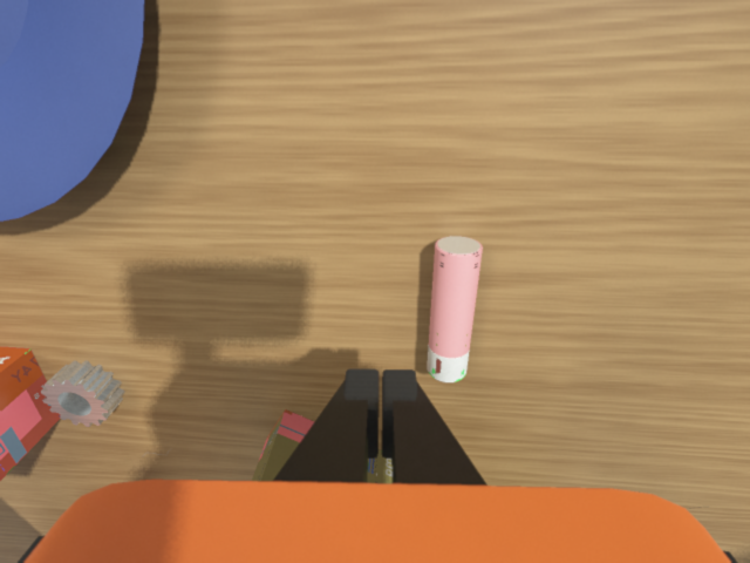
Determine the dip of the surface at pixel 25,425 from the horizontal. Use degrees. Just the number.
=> 90
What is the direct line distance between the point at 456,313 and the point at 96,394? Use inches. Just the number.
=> 5.8
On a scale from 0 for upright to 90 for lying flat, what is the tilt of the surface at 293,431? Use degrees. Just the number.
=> 0
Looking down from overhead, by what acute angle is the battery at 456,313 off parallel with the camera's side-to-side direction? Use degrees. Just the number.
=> 89
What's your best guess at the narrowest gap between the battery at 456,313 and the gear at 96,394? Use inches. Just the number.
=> 5.2
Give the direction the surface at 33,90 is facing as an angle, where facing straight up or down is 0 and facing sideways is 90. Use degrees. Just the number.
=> 24
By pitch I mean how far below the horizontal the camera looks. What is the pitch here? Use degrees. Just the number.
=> 60
